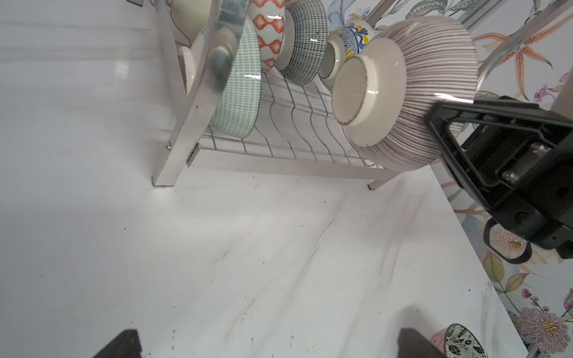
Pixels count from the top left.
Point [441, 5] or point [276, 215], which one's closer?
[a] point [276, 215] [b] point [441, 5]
[a]
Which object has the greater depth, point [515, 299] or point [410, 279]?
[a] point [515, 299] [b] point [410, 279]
[a]
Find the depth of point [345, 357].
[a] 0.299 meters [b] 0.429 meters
[a]
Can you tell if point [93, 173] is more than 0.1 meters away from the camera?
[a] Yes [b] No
[a]
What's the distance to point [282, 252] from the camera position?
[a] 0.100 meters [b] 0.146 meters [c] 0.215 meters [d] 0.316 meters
[d]
